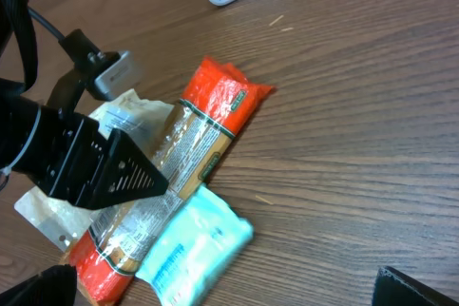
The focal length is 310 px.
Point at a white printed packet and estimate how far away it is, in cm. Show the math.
Pixel: (204, 236)
Edges: (159, 299), (228, 205)
Span in the image = √((228 − 159)² + (299 − 205)²) = 117 px
Actual span ≈ 11.0 cm
Depth = focal length × actual span ÷ span in the image = 310 × 11.0 ÷ 117 = 29.1 cm
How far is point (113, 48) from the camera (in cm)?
52.0
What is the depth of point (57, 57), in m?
0.62
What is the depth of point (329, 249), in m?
0.25
